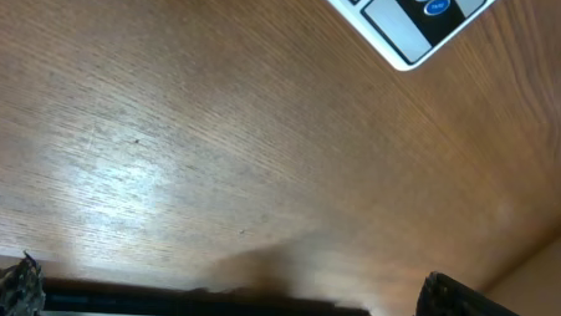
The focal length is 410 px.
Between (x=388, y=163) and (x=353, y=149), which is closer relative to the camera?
(x=353, y=149)

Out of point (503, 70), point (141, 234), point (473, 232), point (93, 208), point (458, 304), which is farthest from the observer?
point (473, 232)

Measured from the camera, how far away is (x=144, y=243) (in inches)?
11.20

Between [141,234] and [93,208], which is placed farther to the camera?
[141,234]

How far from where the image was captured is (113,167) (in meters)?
0.228

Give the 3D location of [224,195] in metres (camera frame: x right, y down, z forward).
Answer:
(-0.041, 0.027, 0.291)

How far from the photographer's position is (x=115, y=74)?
0.192 metres

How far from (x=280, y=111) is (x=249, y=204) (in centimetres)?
8.6

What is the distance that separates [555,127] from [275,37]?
39.3 centimetres

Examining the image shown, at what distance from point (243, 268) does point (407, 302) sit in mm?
399

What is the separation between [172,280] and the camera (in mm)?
331

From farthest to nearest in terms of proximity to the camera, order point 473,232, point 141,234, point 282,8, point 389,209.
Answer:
point 473,232
point 389,209
point 141,234
point 282,8

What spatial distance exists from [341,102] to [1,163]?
0.210 m

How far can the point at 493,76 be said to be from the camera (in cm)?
34.8

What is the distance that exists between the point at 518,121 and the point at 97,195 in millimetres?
393

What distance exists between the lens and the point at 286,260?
39.6 centimetres

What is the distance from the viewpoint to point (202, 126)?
0.783 feet

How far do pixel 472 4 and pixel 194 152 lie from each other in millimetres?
187

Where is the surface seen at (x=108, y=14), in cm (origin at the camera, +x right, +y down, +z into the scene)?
(-7.7, -6.4, 17.2)

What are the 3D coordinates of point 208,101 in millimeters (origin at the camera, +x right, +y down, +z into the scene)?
(-42, -33, 229)

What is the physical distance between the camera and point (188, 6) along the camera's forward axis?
18.8cm

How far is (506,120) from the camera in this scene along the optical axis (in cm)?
40.8

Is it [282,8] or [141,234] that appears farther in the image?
[141,234]
